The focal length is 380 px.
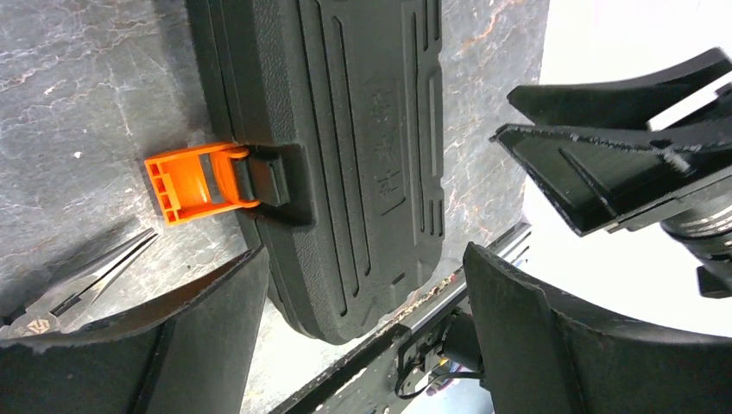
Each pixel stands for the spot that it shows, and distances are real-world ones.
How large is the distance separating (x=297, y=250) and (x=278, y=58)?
92mm

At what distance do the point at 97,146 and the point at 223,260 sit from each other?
0.093 m

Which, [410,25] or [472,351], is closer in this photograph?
[410,25]

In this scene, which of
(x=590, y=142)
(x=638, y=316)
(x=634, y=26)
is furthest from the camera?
(x=638, y=316)

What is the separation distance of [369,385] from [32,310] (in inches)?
12.15

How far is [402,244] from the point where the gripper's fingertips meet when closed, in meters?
0.108

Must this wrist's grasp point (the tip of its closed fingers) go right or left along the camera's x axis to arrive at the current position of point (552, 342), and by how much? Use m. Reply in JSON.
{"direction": "right", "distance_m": 0.040}

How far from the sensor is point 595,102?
0.246m

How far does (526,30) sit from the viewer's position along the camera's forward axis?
0.486m

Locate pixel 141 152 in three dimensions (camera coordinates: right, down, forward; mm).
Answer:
(-114, -28, 182)

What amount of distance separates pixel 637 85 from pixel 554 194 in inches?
3.58

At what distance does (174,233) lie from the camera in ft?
0.668

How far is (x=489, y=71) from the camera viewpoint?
436mm

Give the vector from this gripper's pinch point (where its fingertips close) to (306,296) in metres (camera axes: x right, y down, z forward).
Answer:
(-0.034, 0.030, 0.057)

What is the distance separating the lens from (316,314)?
21.2 cm

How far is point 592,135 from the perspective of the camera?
0.652 feet

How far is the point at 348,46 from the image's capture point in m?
0.180

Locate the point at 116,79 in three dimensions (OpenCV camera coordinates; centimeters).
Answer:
(-11.6, -5.8, 16.8)

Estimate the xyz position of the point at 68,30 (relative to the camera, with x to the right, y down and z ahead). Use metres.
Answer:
(-0.125, -0.073, 0.152)

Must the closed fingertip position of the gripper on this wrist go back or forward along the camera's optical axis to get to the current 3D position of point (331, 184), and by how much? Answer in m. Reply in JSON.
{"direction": "forward", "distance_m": 0.043}

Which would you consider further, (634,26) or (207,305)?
(634,26)

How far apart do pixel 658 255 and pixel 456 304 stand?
348 millimetres

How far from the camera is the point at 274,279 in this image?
22.2 centimetres

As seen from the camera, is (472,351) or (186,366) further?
(472,351)

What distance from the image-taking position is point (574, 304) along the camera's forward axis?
0.288 feet

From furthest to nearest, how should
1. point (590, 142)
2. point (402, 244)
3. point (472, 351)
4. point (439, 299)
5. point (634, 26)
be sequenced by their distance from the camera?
point (634, 26) → point (439, 299) → point (472, 351) → point (402, 244) → point (590, 142)

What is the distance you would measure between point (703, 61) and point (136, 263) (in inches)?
13.45
